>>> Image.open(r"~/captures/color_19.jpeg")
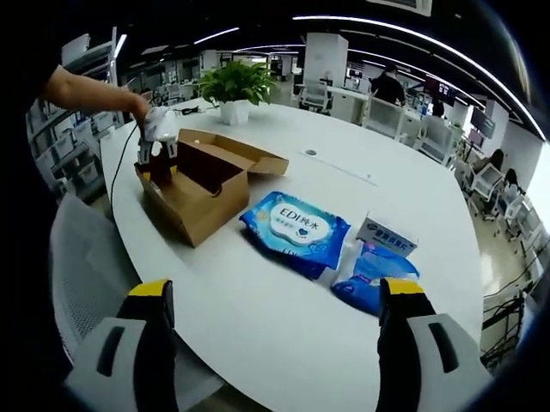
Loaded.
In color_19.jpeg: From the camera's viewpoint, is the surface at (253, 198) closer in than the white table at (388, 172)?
Yes
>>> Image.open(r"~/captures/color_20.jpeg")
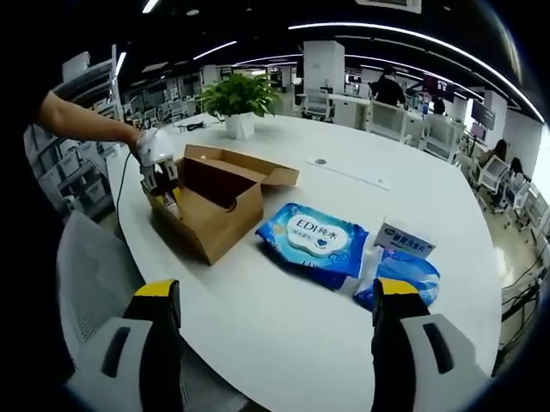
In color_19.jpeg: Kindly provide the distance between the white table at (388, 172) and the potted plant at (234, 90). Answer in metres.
0.707 metres
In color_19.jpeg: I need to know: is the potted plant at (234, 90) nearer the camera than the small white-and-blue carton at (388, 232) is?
No
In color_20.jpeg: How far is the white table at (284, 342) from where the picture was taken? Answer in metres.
0.194 metres
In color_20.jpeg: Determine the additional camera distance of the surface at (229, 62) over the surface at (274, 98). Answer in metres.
4.164 metres
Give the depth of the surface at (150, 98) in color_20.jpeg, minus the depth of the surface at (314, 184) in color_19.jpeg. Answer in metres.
3.888 metres
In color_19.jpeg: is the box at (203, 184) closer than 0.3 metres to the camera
No
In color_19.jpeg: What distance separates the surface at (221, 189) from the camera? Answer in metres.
0.303 metres
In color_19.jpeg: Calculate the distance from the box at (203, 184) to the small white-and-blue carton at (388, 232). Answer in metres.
0.438 metres
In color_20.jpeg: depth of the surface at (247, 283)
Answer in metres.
0.272 metres
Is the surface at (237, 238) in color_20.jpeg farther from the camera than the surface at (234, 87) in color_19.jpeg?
No
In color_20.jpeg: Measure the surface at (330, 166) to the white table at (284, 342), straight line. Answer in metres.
0.529 metres
